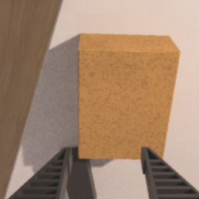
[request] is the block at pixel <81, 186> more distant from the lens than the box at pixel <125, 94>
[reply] Yes
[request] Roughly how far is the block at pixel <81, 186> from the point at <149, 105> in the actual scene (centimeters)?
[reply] 15.1
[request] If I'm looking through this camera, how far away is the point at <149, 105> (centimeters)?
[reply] 29.4
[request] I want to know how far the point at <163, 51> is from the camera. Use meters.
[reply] 0.268
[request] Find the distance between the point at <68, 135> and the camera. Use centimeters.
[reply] 37.3
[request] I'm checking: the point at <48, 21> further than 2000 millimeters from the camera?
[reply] No
